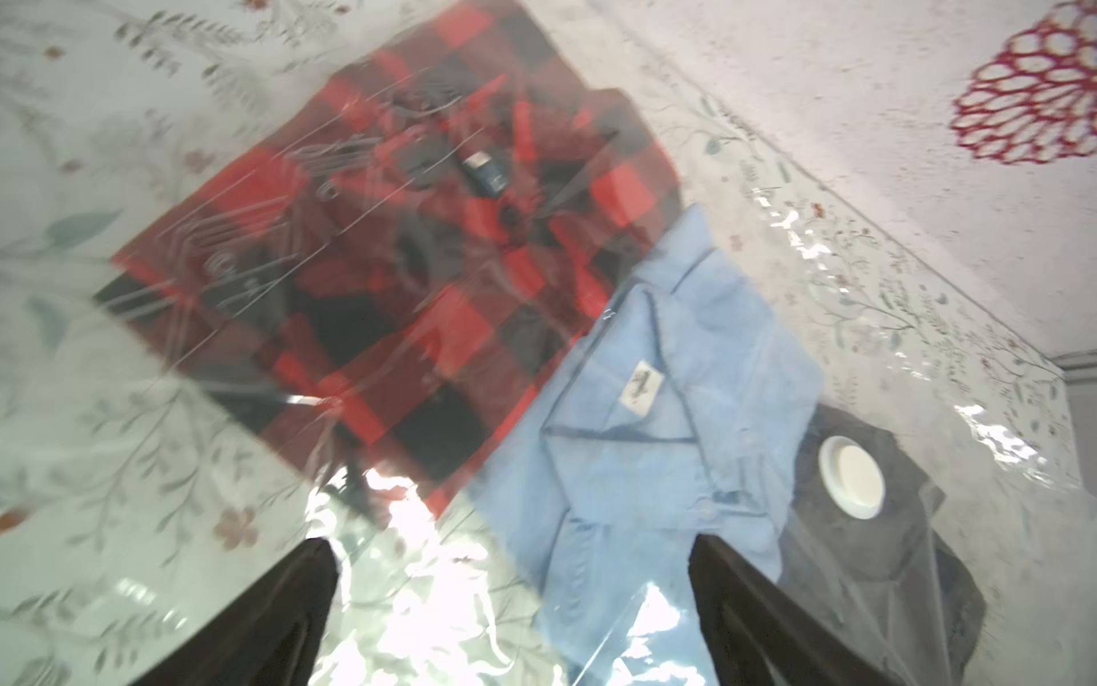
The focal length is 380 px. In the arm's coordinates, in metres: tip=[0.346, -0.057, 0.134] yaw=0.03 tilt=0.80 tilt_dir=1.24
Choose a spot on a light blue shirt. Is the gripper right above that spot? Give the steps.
Light blue shirt: pixel (600, 489)
Where the gripper would land: (445, 501)
Error right in the picture ≈ 0.096 m
Error up in the picture ≈ 0.001 m
Picture right, in the arm's axes = (cos(yaw), sin(yaw)) = (cos(0.03), sin(0.03)) = (1.000, 0.030)
Picture up, in the arm's axes = (-sin(yaw), cos(yaw)) = (-0.030, 1.000)
Move = error right × picture right + error up × picture up = 0.096 × (1.000, 0.030) + 0.001 × (-0.030, 1.000) = (0.096, 0.004) m
Target = tip + move = (0.346, -0.057) + (0.096, 0.004) = (0.442, -0.053) m
Length of the move = √(0.096² + 0.004²) = 0.096 m
Lined up (within 0.02 m)? 0.096 ≥ 0.02, so no
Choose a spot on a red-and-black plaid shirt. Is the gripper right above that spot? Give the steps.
Red-and-black plaid shirt: pixel (390, 267)
Where the gripper would land: (445, 501)
Error right in the picture ≈ -0.037 m
Error up in the picture ≈ 0.120 m
Picture right, in the arm's axes = (cos(yaw), sin(yaw)) = (cos(0.03), sin(0.03)) = (1.000, 0.030)
Picture up, in the arm's axes = (-sin(yaw), cos(yaw)) = (-0.030, 1.000)
Move = error right × picture right + error up × picture up = -0.037 × (1.000, 0.030) + 0.120 × (-0.030, 1.000) = (-0.041, 0.119) m
Target = tip + move = (0.346, -0.057) + (-0.041, 0.119) = (0.305, 0.062) m
Length of the move = √((-0.041)² + 0.119²) = 0.126 m
Lined up (within 0.02 m)? 0.126 ≥ 0.02, so no
